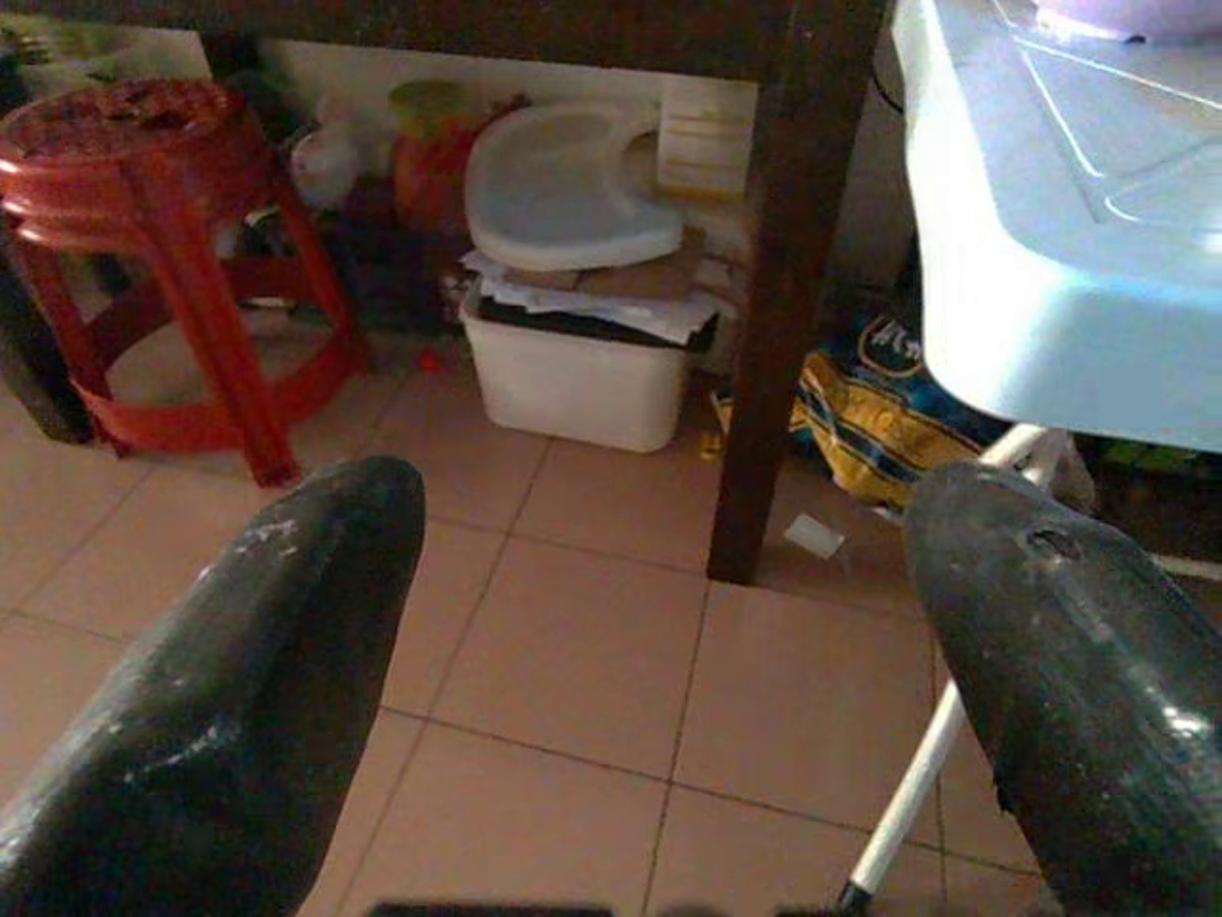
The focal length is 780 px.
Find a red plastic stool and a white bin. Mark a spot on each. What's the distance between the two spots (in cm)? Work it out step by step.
Red plastic stool: at (142, 167), depth ~ 84.4 cm
White bin: at (608, 392), depth ~ 106.2 cm
Difference across the image ~ 55.2 cm
Depth difference = 106.2 - 84.4 = 21.8 cm
Total distance = sqrt(difference across the image**2 + depth difference**2) = sqrt(55.2**2 + 21.8**2) = 59.3 cm
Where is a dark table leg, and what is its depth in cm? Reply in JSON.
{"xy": [816, 96], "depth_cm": 56.0}
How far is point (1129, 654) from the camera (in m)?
0.064
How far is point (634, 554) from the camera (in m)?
1.009
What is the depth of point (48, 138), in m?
0.874
